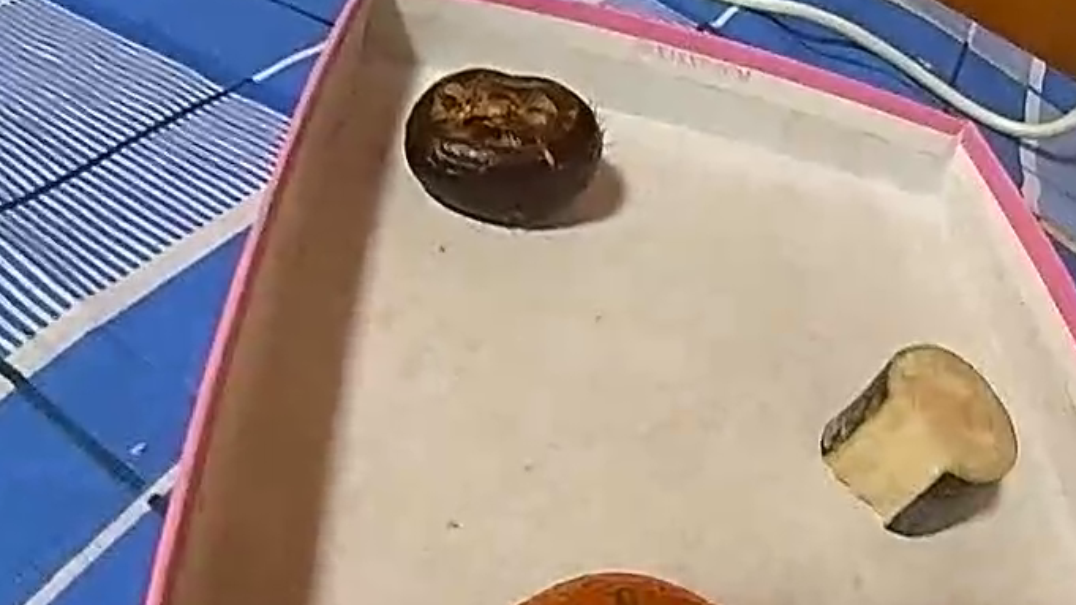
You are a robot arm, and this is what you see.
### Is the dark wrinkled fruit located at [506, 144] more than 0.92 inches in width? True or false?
true

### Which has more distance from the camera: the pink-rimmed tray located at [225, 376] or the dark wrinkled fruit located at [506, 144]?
The dark wrinkled fruit is farther.

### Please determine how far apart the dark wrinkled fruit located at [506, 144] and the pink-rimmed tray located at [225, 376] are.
3.6 inches

